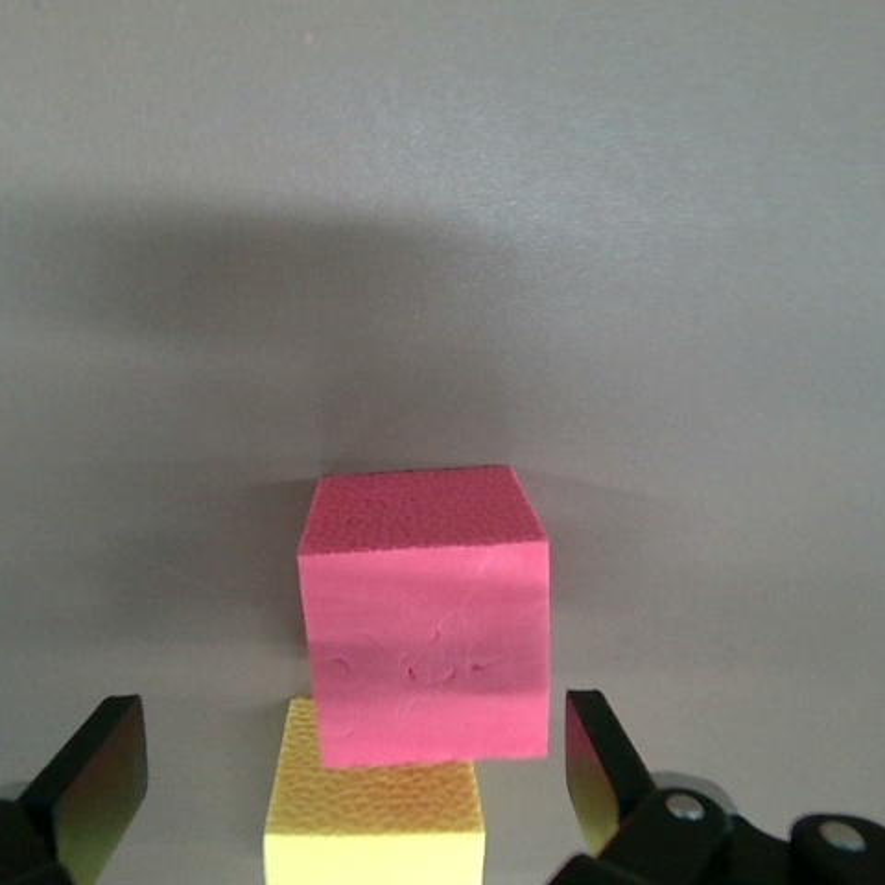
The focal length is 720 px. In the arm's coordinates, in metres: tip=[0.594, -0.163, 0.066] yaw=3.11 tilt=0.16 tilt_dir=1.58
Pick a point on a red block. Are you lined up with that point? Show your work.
Red block: at (423, 611)
Where the gripper would land: (358, 674)
Gap right in the picture ≈ 0.016 m
Gap up in the picture ≈ 0.018 m
Picture right, in the arm's axes = (cos(yaw), sin(yaw)) = (cos(3.11), sin(3.11)) = (-1.000, 0.032)
Picture up, in the arm's axes = (-sin(yaw), cos(yaw)) = (-0.032, -1.000)
Move = gap right × picture right + gap up × picture up = 0.016 × (-1.000, 0.032) + 0.018 × (-0.032, -1.000) = (-0.017, -0.017) m
New position = tip + move = (0.594, -0.163) + (-0.017, -0.017) = (0.577, -0.180) m
Distance to move = √((-0.017)² + (-0.017)²) = 0.024 m
Lined up (within 0.02 m)? 0.024 ≥ 0.02, so no
